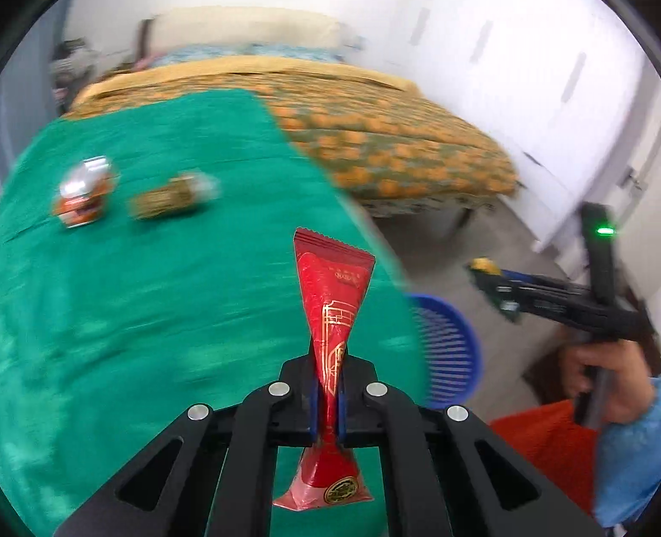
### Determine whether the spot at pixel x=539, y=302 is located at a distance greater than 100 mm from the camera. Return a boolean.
True

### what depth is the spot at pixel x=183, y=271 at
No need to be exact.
About 195 mm.

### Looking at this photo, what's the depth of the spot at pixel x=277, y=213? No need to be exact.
269 mm or so.

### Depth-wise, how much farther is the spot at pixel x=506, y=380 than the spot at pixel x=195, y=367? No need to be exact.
577 mm, approximately.

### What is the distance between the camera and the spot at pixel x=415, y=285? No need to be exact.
Maybe 911 mm.

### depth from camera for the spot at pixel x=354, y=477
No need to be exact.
Roughly 70 mm.

